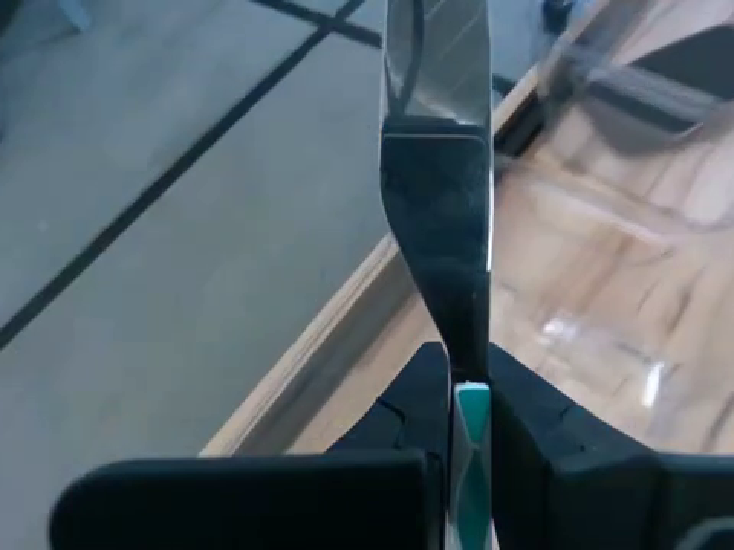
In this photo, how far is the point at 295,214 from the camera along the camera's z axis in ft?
5.47

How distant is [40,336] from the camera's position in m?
1.70

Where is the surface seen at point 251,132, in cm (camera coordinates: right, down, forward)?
(-43.3, -54.5, 194.8)

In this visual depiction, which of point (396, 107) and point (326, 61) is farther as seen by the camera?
point (326, 61)

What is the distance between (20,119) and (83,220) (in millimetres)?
859

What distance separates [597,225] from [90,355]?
5.408 ft

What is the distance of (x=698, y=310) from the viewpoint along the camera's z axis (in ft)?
0.91

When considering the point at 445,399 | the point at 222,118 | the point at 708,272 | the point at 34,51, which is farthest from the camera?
the point at 34,51

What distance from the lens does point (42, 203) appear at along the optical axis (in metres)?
2.06

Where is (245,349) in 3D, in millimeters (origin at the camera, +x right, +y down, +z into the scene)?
(-342, 212, 1457)

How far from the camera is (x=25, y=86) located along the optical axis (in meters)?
2.56

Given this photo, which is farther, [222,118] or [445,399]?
[222,118]

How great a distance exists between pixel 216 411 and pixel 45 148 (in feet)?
5.19

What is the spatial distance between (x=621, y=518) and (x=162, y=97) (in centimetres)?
249.0

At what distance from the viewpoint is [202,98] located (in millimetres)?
2147

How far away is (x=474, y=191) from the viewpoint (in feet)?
0.26

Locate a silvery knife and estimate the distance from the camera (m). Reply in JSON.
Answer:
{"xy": [439, 168], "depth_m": 0.079}

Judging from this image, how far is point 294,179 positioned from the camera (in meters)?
1.75
